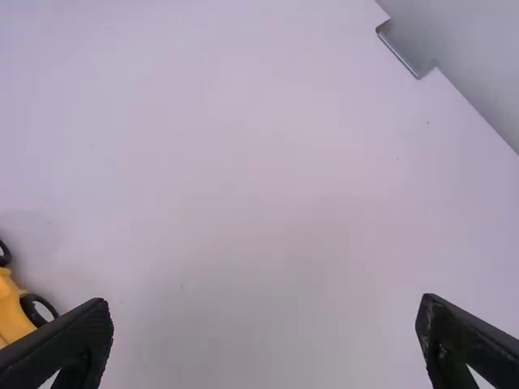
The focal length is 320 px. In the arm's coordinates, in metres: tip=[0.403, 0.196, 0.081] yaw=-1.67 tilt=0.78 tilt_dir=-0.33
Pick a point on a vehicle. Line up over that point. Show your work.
Vehicle: at (14, 312)
Spot straight below the gripper: (222, 306)
Error right in the picture: about -0.105 m
Error up in the picture: about -0.001 m
Picture right, in the arm's axes = (cos(yaw), sin(yaw)) = (cos(-1.67), sin(-1.67)) = (-0.099, -0.995)
Picture up, in the arm's axes = (-sin(yaw), cos(yaw)) = (0.995, -0.099)
Move = error right * picture right + error up * picture up = -0.105 * (-0.099, -0.995) + (-0.001) * (0.995, -0.099) = (0.009, 0.105) m
New position = tip + move = (0.403, 0.196) + (0.009, 0.105) = (0.412, 0.301) m
Distance to move = sqrt(0.009^2 + 0.105^2) = 0.105 m
Already lined up (within 0.02 m)? 0.105 >= 0.02, so no
